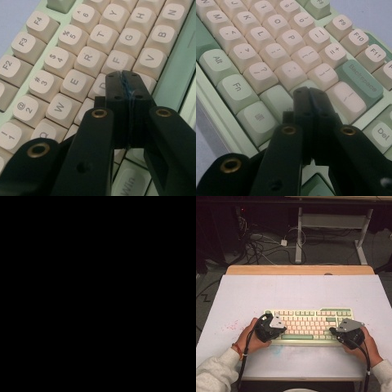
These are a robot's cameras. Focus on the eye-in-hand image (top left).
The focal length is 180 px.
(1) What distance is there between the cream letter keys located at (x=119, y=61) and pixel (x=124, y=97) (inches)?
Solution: 1.5 in
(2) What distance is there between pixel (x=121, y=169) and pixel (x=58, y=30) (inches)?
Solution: 4.1 in
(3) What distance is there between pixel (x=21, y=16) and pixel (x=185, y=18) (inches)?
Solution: 6.3 in
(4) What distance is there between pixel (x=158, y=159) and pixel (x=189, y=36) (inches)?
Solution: 3.2 in
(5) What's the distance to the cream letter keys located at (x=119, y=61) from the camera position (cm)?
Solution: 11.2 cm
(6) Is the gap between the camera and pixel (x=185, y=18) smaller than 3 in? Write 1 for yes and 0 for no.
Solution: 0
